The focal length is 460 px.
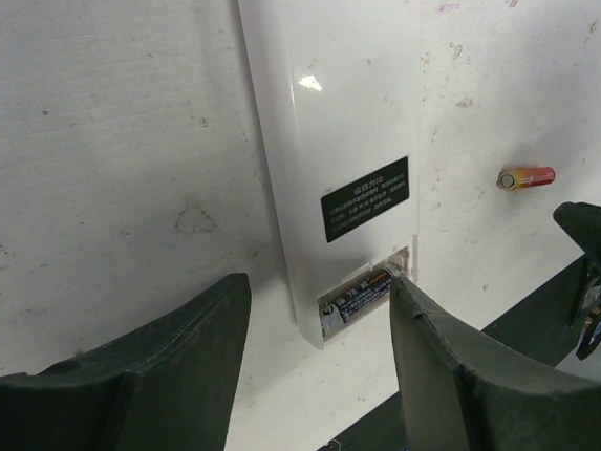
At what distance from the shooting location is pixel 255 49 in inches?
4.56

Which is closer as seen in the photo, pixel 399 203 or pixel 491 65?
pixel 399 203

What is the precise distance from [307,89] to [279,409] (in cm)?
13.7

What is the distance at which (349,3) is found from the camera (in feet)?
0.379

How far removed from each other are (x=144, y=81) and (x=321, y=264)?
74mm

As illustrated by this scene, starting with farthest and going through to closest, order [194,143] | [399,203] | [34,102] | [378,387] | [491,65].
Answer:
[378,387] → [491,65] → [399,203] → [194,143] → [34,102]

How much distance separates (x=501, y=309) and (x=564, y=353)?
0.199 meters

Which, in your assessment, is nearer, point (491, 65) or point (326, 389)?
point (491, 65)

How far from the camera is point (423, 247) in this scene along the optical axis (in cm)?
20.9

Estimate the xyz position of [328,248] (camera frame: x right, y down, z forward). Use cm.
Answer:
(0.9, 0.7, 14.7)

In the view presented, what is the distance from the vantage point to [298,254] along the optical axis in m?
0.147

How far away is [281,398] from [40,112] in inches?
5.55

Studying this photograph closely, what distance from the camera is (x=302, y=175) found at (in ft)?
0.423

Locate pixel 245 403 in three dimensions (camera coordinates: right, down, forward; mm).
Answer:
(-21, 70, 179)

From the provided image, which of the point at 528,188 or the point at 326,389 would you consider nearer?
the point at 326,389

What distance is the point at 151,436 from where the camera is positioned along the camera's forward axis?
0.240 feet

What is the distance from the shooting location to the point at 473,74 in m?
0.183

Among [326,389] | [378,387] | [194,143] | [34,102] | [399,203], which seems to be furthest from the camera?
[378,387]

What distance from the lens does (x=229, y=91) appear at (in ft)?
0.412

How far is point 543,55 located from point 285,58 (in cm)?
15.8

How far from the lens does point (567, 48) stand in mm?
217

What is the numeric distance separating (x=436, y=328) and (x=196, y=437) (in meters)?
0.055

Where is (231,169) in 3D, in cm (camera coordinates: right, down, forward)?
(-2.0, -1.6, 13.5)
